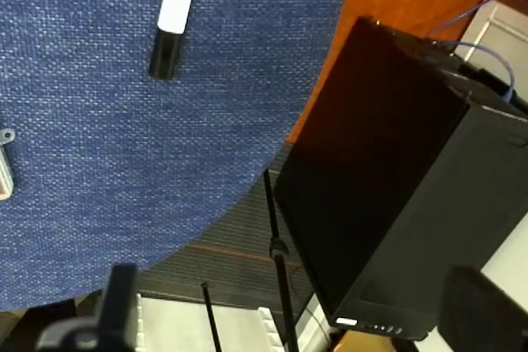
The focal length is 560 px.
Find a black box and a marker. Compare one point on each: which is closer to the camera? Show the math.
Black box: at (424, 161), depth ≈ 85.0 cm
Marker: at (168, 46), depth ≈ 38.7 cm
Comparison: 38.7 < 85.0
Closer to the camera: marker
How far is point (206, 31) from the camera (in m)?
0.40
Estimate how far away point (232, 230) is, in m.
1.35
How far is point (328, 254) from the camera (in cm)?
105.1
